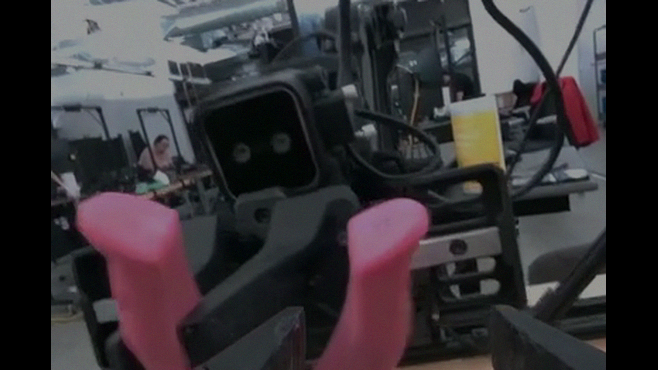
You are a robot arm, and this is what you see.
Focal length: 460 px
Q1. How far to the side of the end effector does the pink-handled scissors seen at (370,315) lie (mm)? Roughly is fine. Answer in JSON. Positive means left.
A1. {"left_mm": 6}

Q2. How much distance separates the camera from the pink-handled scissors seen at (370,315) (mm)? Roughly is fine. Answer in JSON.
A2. {"estimate_mm": 96}

